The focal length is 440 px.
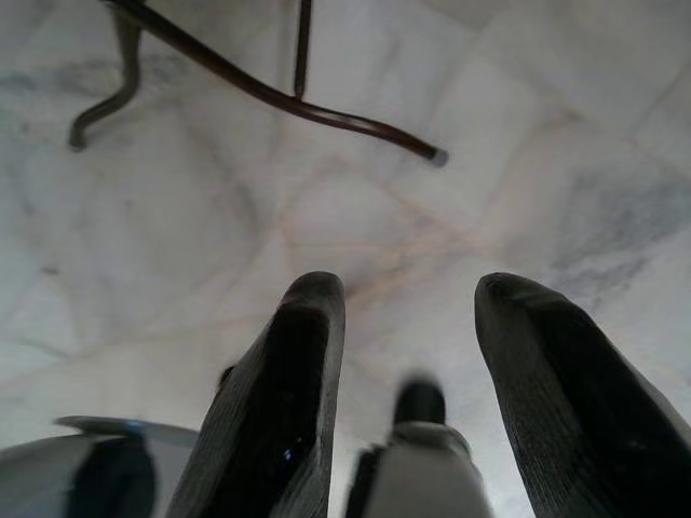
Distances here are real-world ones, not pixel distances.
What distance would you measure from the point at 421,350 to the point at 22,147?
34.47 inches

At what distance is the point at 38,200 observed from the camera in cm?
85.3

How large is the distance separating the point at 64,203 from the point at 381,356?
2.260 ft

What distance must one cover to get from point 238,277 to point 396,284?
256 mm

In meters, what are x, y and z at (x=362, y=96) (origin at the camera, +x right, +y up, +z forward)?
(0.033, 0.266, 0.716)

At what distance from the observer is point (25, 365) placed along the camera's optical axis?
77.9cm

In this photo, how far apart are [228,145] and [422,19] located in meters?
0.41

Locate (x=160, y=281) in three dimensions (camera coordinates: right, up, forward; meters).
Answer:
(-0.318, -0.044, 0.751)

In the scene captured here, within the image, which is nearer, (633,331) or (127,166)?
(633,331)

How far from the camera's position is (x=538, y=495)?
70 mm

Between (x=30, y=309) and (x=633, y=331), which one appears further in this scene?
(x=30, y=309)

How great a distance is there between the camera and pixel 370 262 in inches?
26.17

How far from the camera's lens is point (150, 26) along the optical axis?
1.382 ft

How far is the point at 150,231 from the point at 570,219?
708mm

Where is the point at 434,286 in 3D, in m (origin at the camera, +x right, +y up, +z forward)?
(0.137, -0.046, 0.644)

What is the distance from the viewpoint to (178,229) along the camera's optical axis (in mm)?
769

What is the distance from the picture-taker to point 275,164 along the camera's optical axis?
0.73m

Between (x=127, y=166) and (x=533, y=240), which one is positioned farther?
(x=127, y=166)

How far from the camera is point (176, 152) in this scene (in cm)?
81.4

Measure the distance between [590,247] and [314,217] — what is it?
41.2 centimetres

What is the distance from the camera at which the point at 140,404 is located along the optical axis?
0.69 metres
